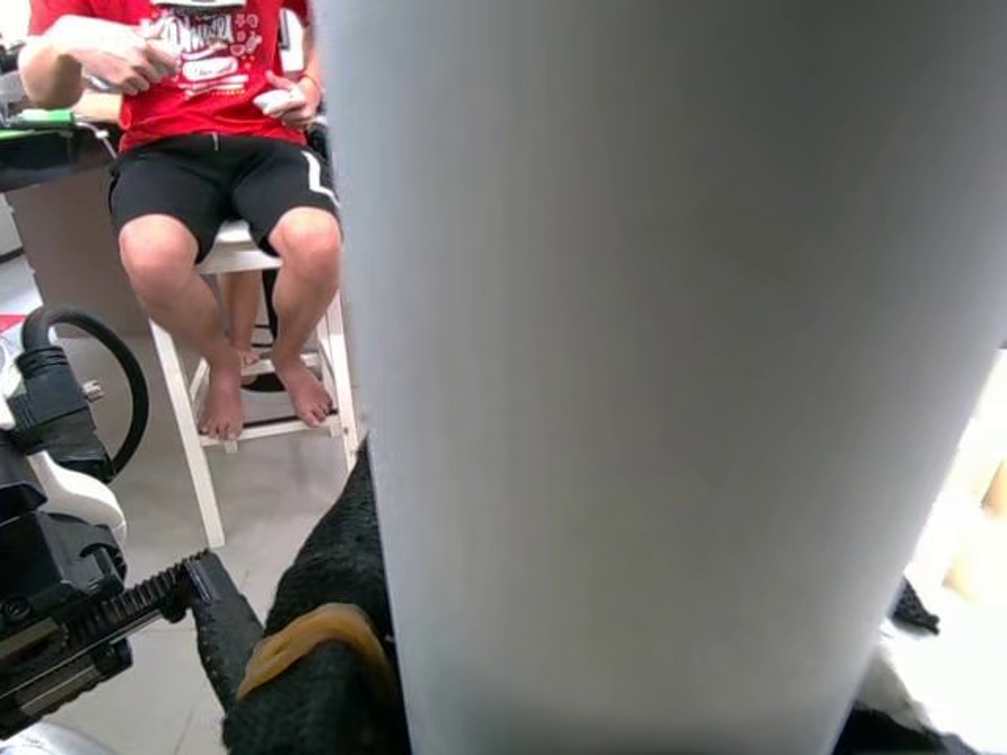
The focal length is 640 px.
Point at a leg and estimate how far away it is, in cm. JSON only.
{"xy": [660, 362], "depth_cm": 4.6}
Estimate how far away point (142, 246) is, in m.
0.95
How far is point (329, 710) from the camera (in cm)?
6.3
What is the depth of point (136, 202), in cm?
96.7
